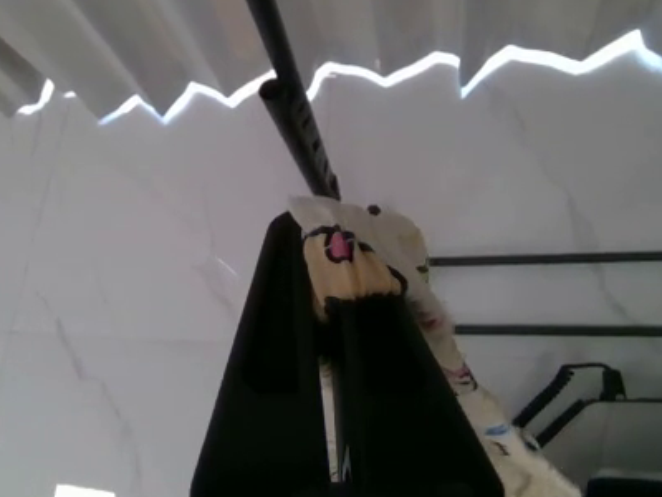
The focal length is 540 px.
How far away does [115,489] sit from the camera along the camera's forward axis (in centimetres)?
110.7

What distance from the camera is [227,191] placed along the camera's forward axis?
1297 millimetres

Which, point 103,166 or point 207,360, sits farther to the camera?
point 103,166

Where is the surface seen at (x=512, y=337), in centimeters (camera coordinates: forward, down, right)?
(109.2, 17.1, 34.6)

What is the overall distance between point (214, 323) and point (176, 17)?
2.279ft

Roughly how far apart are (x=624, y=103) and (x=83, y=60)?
1258mm

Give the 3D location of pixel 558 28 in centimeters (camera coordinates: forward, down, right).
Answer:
(117.8, -46.2, 47.3)

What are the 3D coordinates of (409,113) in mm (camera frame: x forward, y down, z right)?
(1282, -316, 179)

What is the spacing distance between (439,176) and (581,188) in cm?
28.2

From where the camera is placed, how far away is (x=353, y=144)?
1282 millimetres

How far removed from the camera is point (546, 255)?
44.50 inches

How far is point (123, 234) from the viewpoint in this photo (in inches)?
51.46

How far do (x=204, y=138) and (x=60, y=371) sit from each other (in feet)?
2.21

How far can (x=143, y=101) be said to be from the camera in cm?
141.4

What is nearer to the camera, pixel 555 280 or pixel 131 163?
pixel 555 280

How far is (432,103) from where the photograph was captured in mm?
1279

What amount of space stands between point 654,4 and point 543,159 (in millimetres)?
354

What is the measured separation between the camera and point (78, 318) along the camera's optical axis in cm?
125.0

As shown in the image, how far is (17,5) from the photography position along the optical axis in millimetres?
1121

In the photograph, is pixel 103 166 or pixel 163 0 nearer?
pixel 163 0

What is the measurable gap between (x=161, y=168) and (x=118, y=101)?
25.5 centimetres
